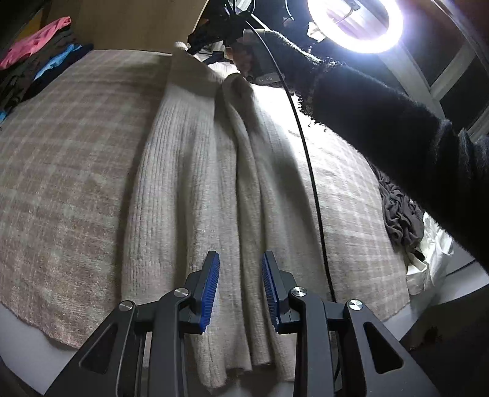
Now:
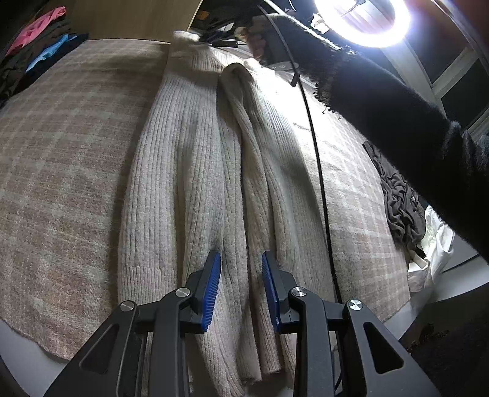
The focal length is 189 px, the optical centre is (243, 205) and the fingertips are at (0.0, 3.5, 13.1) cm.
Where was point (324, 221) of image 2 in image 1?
[318, 224]
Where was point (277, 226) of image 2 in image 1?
[267, 226]
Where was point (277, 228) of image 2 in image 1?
[267, 228]
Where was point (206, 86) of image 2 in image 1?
[205, 98]
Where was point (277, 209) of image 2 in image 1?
[268, 211]
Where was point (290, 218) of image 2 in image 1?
[280, 219]
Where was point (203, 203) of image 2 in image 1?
[201, 206]
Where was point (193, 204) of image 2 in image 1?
[192, 206]
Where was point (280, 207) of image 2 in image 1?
[270, 209]
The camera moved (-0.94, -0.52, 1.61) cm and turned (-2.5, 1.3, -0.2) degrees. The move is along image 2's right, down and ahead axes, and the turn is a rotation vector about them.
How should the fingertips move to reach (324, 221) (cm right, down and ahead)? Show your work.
Same point in image 1: (318, 224)
Lens distortion: too large to triangulate
Depth by eye ≈ 22.3 cm
Right of the camera ≈ 10.4 cm
Down from the camera ≈ 2.0 cm
Offset = (right, down, depth) - fingertips = (10.4, 2.0, 22.3) - (0.0, 3.5, 13.1) = (10.4, -1.5, 9.2) cm
Between the fingers? no
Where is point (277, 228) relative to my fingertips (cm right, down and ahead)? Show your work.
Same point in image 1: (267, 228)
Lens distortion: small
Corrected for the turn = (267, 228) rotated by (2.5, -1.3, 0.2) degrees = (262, 220)
Disparity in x = 262 - 277 = -15 px
Pixels from centre = 262 - 243 = 19 px
Depth = (focal length * move right - pixels from centre * move ahead) / disparity = (189 * (-0.94) - 19 * 1.61) / (-15) = (-177.66 - 30.59) / (-15) = -208.25 / (-15) = 13.9 cm
Right of the camera = (x - centre x) * depth / focal length = (277 - 243) * 13.9 / 189 = 2.5 cm
Down from the camera = (y - centre y) * depth / focal length = (228 - 205) * 13.9 / 189 = 1.7 cm
Offset = (right, down, depth) - fingertips = (2.5, 1.7, 13.9) - (0.0, 3.5, 13.1) = (2.5, -1.8, 0.8) cm
Between the fingers? maybe
